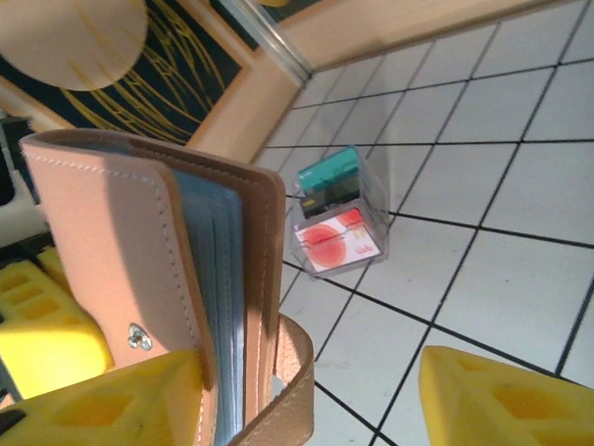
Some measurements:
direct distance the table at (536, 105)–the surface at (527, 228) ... 15 cm
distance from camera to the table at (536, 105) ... 39 cm
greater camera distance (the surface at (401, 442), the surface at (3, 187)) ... The surface at (401, 442)
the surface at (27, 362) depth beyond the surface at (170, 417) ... 6 cm
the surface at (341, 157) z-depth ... 44 cm
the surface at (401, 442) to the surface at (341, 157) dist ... 29 cm
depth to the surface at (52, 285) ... 15 cm
